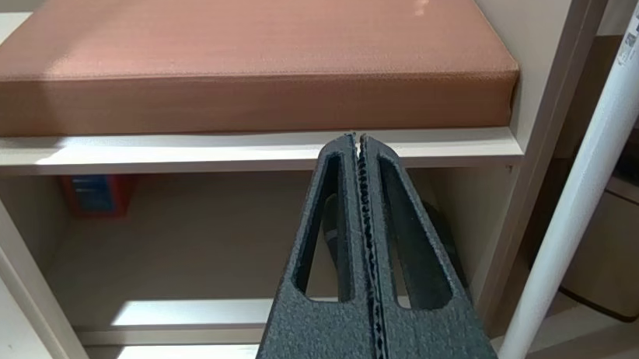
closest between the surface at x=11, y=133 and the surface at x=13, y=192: the surface at x=11, y=133
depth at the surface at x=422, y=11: 0.73 m
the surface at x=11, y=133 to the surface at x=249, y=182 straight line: 0.54 m
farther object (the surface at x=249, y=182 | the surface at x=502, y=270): the surface at x=249, y=182
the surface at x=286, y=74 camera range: 0.61 m
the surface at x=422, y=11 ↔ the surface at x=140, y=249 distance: 0.69 m
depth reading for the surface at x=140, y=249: 0.98 m
